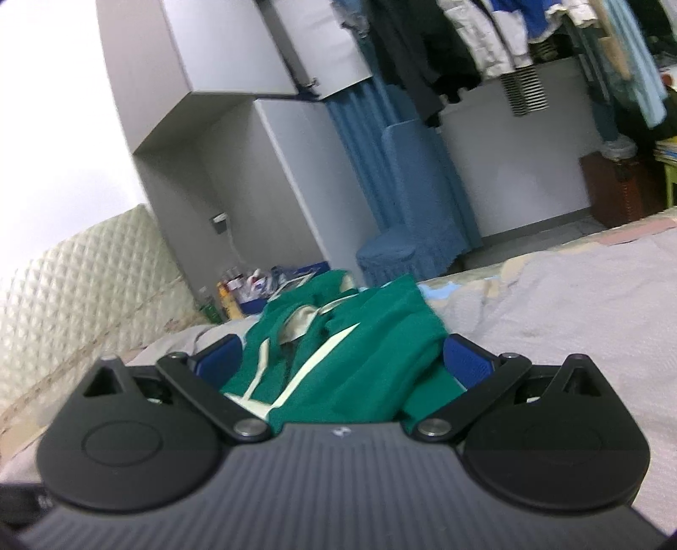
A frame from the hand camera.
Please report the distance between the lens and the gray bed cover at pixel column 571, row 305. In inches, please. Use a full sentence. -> By my estimate, the gray bed cover at pixel column 571, row 305 is 11.2 in from the camera.
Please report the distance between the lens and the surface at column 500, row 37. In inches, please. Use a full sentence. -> By my estimate, the surface at column 500, row 37 is 35.3 in from the camera.
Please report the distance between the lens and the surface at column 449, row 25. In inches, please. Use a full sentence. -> By my estimate, the surface at column 449, row 25 is 28.8 in from the camera.
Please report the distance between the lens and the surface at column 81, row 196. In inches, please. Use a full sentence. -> By my estimate, the surface at column 81, row 196 is 33.0 in from the camera.
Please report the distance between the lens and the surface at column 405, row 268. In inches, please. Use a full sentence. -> By my estimate, the surface at column 405, row 268 is 53.2 in from the camera.
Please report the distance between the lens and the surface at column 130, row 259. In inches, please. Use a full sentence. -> By my estimate, the surface at column 130, row 259 is 36.4 in from the camera.
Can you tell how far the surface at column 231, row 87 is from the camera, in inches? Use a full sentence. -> Measured from the camera, the surface at column 231, row 87 is 39.7 in away.
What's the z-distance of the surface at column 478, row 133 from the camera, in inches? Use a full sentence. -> The camera is separated from the surface at column 478, row 133 by 63.8 in.
